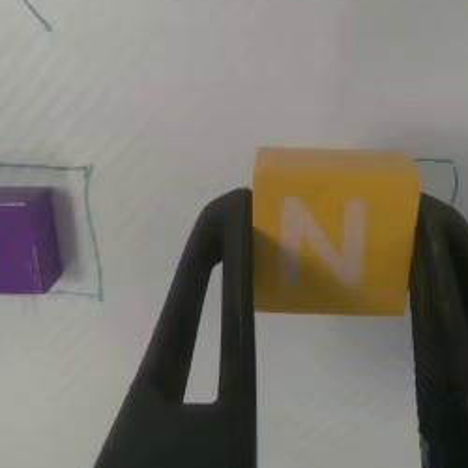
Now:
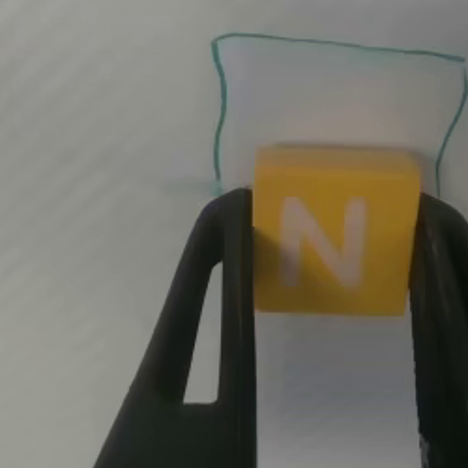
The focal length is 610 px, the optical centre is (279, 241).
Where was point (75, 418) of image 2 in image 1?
hidden
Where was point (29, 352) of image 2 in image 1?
hidden
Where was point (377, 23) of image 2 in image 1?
[391, 144]
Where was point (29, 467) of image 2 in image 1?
out of view
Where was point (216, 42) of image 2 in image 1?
hidden
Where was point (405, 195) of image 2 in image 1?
moved
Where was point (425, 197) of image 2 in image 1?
on the gripper
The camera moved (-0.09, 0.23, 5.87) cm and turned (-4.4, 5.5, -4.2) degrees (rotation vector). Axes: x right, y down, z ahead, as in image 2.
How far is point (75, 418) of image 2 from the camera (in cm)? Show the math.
In image 1: hidden, so can't triangulate
Depth ≈ 15.4 cm
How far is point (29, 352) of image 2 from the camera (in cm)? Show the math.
In image 1: hidden, so can't triangulate
Depth ≈ 14.6 cm
